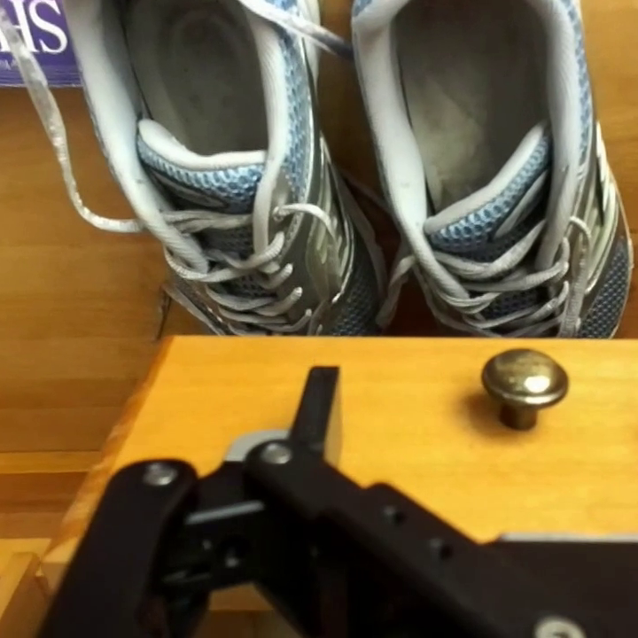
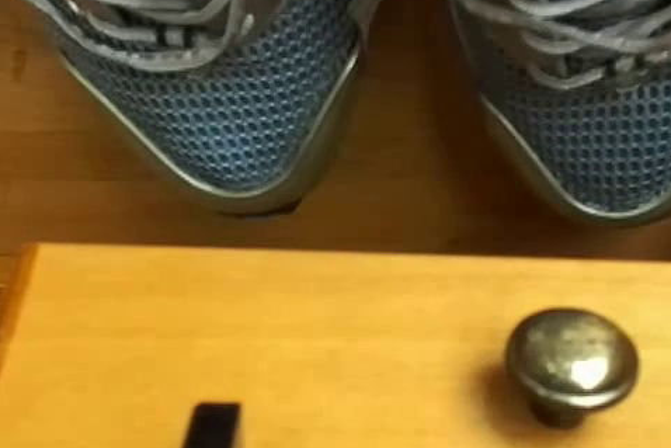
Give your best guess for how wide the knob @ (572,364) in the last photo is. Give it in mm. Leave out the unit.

19

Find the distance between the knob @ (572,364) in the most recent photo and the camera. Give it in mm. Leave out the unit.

160

